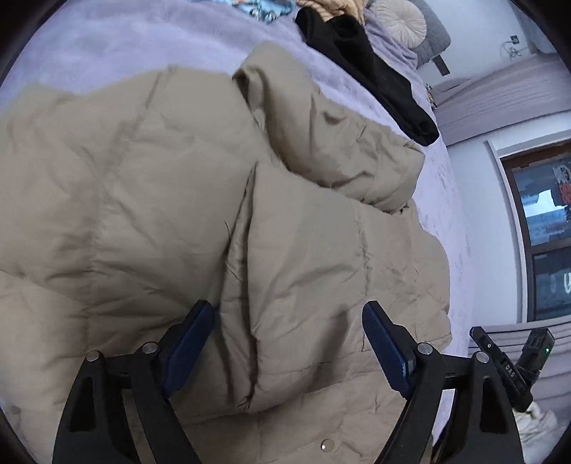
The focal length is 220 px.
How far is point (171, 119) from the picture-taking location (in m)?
0.096

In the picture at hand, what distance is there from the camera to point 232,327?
10.2 cm

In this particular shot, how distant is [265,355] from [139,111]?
5.86 inches

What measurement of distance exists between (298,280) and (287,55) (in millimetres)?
179

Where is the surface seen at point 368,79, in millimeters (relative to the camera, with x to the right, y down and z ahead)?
(162, -327, 330)

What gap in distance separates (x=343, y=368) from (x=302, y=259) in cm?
8.2

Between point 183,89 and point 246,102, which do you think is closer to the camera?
point 183,89

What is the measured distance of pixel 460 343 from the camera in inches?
18.06

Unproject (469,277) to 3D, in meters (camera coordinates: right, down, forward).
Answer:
(0.644, 0.121, 0.580)

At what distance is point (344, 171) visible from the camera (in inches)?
6.51

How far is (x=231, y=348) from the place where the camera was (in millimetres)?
99

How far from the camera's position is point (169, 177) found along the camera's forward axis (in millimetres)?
87

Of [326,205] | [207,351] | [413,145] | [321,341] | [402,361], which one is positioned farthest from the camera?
[413,145]

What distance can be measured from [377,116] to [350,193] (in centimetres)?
26.3

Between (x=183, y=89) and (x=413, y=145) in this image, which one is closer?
(x=183, y=89)

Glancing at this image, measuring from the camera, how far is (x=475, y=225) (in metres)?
1.012

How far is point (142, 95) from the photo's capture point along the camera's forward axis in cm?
8.6

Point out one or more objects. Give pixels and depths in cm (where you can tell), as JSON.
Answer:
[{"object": "dark window", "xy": [542, 228]}, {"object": "beige quilted jacket", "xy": [142, 199], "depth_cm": 8.0}]
